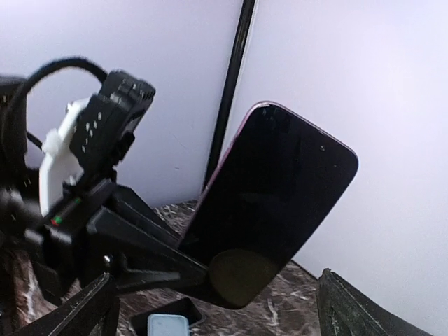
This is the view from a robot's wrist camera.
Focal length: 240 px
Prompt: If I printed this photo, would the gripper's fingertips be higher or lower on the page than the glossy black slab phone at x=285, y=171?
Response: Lower

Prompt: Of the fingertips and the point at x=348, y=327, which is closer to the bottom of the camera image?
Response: The point at x=348, y=327

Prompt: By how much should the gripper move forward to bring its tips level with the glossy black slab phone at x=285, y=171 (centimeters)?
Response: 4.7 cm

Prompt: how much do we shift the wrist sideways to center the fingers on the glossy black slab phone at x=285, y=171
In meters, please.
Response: Right: 0.035 m

